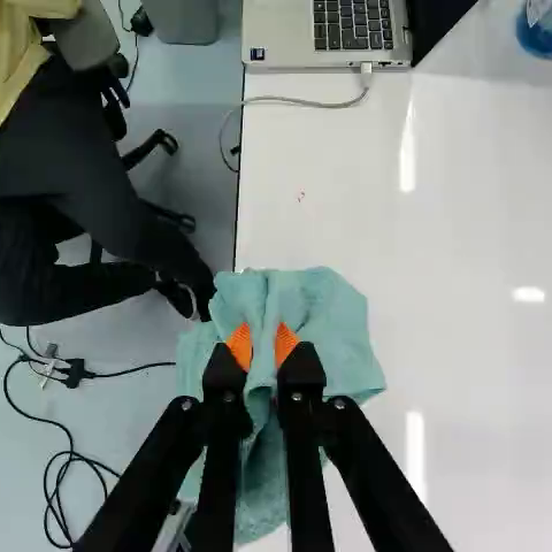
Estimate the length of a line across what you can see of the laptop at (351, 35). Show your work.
Real span ≈ 24.9 cm
Edges: (242, 35), (444, 35)
Span in the image = 444 - 242 = 202 px
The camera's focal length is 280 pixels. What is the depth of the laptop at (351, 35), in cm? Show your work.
Distance from the camera = focal length * real span / span in the image = 280 * 24.9 / 202 = 34.5 cm
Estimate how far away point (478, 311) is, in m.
0.308
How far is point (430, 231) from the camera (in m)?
0.325
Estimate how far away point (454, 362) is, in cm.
29.9
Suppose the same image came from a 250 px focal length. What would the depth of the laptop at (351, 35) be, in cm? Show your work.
Distance from the camera = focal length * real span / span in the image = 250 * 24.9 / 202 = 30.8 cm
